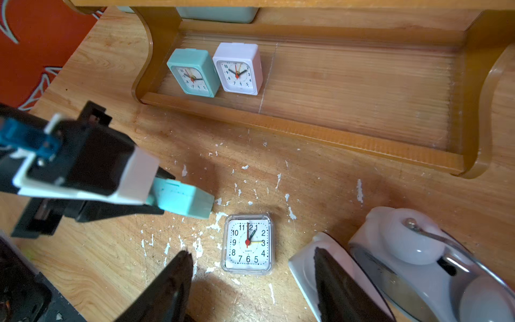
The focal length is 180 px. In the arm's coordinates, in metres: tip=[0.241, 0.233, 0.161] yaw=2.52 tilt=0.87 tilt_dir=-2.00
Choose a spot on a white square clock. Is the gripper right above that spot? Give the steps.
White square clock: pixel (236, 59)
Going straight down, the gripper lands at: (278, 246)
Error right in the picture ≈ -0.038 m
Error up in the picture ≈ 0.214 m
Picture right, in the arm's axes = (cos(yaw), sin(yaw)) = (cos(2.52), sin(2.52)) = (-0.813, 0.582)
Picture up, in the arm's axes = (-sin(yaw), cos(yaw)) = (-0.582, -0.813)
Move = error right × picture right + error up × picture up = -0.038 × (-0.813, 0.582) + 0.214 × (-0.582, -0.813) = (-0.094, -0.196) m
Target = tip + move = (0.241, 0.233) + (-0.094, -0.196) = (0.147, 0.037) m
Distance to move = √((-0.094)² + (-0.196)²) = 0.217 m
Lined up (within 0.02 m)? 0.217 ≥ 0.02, so no
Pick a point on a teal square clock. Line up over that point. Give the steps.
Teal square clock: pixel (190, 64)
Going straight down, the gripper lands at: (278, 246)
Error right in the picture ≈ -0.106 m
Error up in the picture ≈ 0.220 m
Picture right, in the arm's axes = (cos(yaw), sin(yaw)) = (cos(2.52), sin(2.52)) = (-0.813, 0.582)
Picture up, in the arm's axes = (-sin(yaw), cos(yaw)) = (-0.582, -0.813)
Move = error right × picture right + error up × picture up = -0.106 × (-0.813, 0.582) + 0.220 × (-0.582, -0.813) = (-0.042, -0.241) m
Target = tip + move = (0.241, 0.233) + (-0.042, -0.241) = (0.199, -0.008) m
Distance to move = √((-0.042)² + (-0.241)²) = 0.245 m
Lined up to begin with (within 0.02 m)? 0.245 ≥ 0.02, so no
